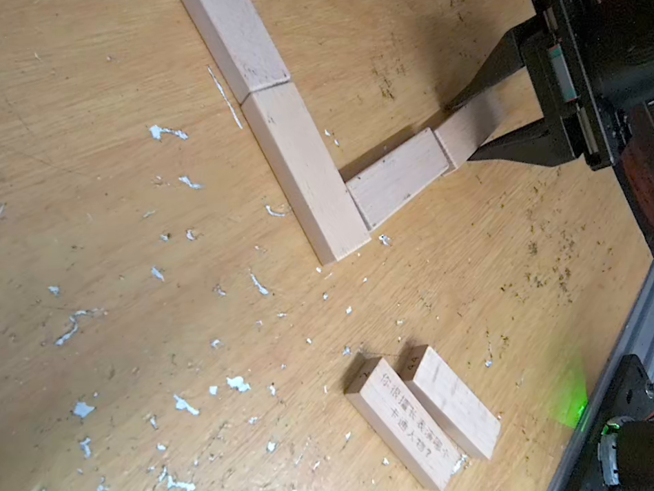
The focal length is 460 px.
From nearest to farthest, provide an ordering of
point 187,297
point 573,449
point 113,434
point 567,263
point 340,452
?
point 113,434, point 187,297, point 340,452, point 573,449, point 567,263

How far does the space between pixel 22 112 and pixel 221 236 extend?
88 mm

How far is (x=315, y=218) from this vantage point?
0.24m

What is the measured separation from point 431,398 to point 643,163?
17.62 inches

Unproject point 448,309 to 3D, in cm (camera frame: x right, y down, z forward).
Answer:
(8.1, 4.0, 30.0)

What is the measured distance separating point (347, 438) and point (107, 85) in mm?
192

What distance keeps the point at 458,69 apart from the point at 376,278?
0.642 feet

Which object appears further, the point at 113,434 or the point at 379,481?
the point at 379,481

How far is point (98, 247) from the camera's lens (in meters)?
0.19

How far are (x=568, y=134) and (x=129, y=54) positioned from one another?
23.3 cm

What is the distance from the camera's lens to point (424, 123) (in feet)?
1.10

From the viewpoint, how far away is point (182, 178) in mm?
222

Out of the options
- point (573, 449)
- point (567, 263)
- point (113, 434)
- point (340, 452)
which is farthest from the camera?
point (567, 263)

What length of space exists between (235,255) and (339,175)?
72mm

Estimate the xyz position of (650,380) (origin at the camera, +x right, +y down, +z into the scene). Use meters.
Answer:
(0.302, 0.118, 0.407)

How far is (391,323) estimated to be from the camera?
0.27 m

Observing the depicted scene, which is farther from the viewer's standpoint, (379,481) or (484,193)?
(484,193)

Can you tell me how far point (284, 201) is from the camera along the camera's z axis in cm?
25.0

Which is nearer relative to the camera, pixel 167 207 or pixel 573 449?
pixel 167 207

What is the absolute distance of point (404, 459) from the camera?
0.24m

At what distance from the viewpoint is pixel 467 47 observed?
1.287ft

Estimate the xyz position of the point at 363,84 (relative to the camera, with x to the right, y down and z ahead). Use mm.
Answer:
(25, -96, 308)

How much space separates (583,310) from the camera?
396mm
